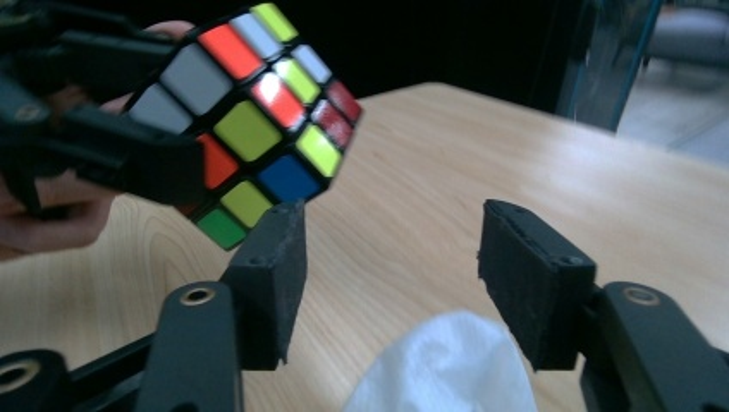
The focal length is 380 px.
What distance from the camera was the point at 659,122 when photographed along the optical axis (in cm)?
211.3

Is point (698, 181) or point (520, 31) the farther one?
point (520, 31)

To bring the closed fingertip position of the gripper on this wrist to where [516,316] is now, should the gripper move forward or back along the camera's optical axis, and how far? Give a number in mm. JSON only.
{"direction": "back", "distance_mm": 31}

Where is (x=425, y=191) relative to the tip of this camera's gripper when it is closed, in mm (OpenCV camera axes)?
(47, -19, 224)

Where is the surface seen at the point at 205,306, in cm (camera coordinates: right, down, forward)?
(-2.7, 1.7, 6.3)

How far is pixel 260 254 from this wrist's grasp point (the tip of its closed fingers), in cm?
4.9

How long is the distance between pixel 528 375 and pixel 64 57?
0.251 meters

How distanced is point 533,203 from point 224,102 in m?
0.276

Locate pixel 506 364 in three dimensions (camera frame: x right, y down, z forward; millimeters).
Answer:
(72, 80, 187)

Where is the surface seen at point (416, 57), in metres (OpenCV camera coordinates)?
(0.201, -0.556, 1.395)

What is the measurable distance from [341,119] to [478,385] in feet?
0.460

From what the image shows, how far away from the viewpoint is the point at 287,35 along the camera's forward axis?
13.5 cm

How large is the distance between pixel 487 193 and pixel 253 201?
25.2 centimetres

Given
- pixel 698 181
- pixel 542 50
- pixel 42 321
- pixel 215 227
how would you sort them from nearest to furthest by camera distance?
1. pixel 215 227
2. pixel 42 321
3. pixel 698 181
4. pixel 542 50

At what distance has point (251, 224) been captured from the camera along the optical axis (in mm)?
131

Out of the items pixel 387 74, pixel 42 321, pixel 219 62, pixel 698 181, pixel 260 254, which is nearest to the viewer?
pixel 260 254

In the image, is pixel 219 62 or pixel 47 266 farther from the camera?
pixel 47 266

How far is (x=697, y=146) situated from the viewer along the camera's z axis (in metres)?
1.833

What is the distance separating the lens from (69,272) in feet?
0.863

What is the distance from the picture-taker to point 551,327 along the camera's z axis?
70 millimetres

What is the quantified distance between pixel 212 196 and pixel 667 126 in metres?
2.645

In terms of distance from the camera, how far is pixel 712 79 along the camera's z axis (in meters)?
2.739

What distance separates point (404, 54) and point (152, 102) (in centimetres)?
135.3

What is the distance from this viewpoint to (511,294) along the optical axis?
8.3 cm

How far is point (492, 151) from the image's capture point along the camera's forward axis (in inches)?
15.78

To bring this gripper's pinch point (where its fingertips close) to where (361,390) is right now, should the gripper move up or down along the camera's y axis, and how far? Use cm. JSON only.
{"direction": "down", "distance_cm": 8.4}

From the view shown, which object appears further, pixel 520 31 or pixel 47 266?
pixel 520 31
